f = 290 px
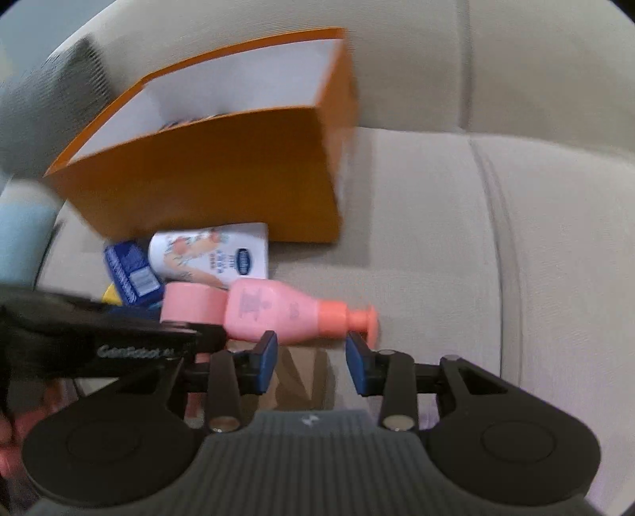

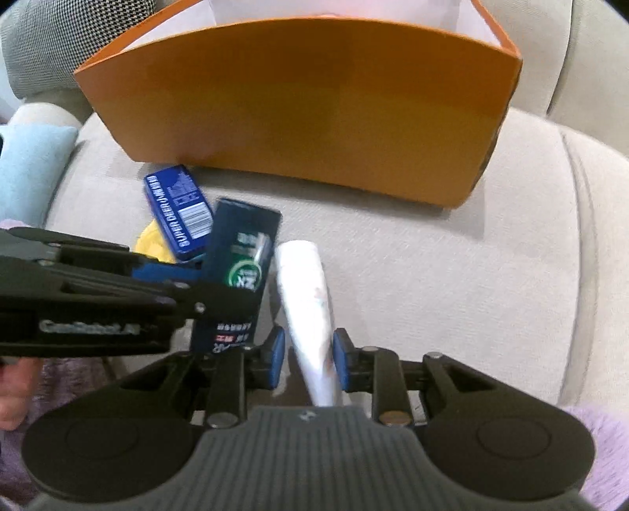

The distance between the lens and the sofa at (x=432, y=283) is 0.172 metres.
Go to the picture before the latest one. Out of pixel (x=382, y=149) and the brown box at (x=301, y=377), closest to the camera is the brown box at (x=301, y=377).
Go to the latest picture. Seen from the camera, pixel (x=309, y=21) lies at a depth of 0.091 metres.
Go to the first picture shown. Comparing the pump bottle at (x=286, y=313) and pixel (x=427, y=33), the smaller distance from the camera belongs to the pump bottle at (x=286, y=313).
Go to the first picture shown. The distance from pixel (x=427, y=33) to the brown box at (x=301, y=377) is 0.339 metres.
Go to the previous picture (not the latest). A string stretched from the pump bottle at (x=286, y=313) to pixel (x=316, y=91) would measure 0.267 metres.
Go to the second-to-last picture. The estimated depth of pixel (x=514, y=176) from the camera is 0.219 metres.
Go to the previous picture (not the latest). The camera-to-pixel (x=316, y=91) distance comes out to 0.297 metres.
